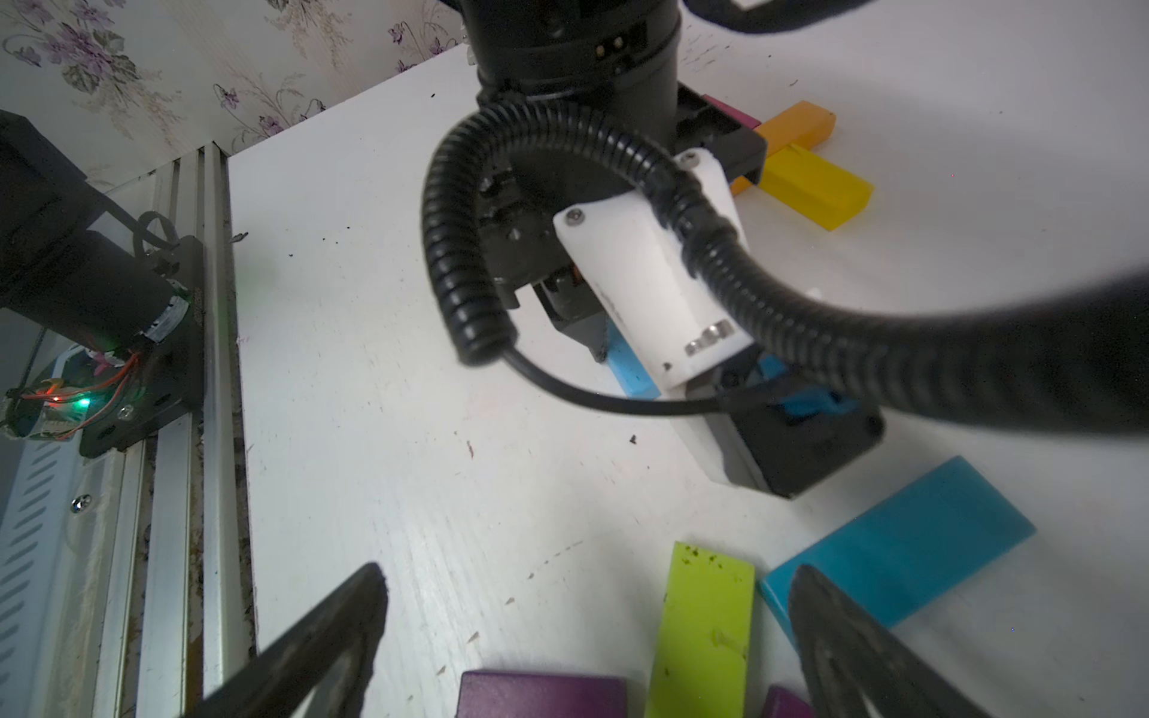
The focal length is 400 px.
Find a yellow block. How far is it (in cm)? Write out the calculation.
Position in the image: (811, 185)
Opposite edges: (800, 212), (827, 161)
Apparent span = √((827 − 800)² + (212 − 161)²) = 58 px
True span ≈ 3.7 cm
Depth = focal length × true span ÷ apparent span = 400 × 3.7 ÷ 58 = 25.5 cm
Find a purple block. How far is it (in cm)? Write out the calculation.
Position in the image: (497, 694)
Opposite edges: (459, 694), (625, 694)
Apparent span = 625 − 459 = 166 px
True span ≈ 5.9 cm
Depth = focal length × true span ÷ apparent span = 400 × 5.9 ÷ 166 = 14.2 cm
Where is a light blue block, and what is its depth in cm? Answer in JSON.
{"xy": [947, 525], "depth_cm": 14.4}
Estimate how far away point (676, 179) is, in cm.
8.9
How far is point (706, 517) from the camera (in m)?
0.171
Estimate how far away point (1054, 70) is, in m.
0.277
